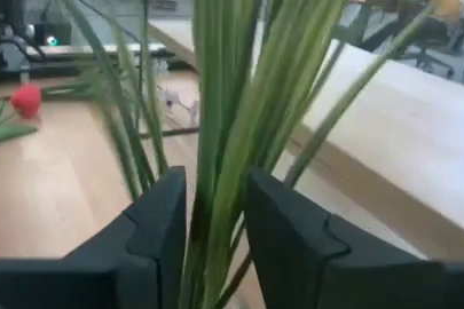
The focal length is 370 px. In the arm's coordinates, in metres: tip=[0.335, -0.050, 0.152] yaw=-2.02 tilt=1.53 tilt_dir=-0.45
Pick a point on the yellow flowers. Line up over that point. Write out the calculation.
Yellow flowers: pixel (218, 54)
Where the gripper would land: (219, 183)
Offset right in the picture ≈ -0.003 m
Offset up in the picture ≈ 0.011 m
Picture right, in the arm's axes = (cos(yaw), sin(yaw)) = (cos(-2.02), sin(-2.02)) = (-0.434, -0.901)
Picture up, in the arm's axes = (-sin(yaw), cos(yaw)) = (0.901, -0.434)
Move = offset right × picture right + offset up × picture up = -0.003 × (-0.434, -0.901) + 0.011 × (0.901, -0.434) = (0.011, -0.002) m
Goal = tip + move = (0.335, -0.050) + (0.011, -0.002) = (0.346, -0.052) m
Distance to move = √(0.011² + (-0.002)²) = 0.011 m
Already lined up (within 0.02 m)? 0.011 < 0.02, so yes
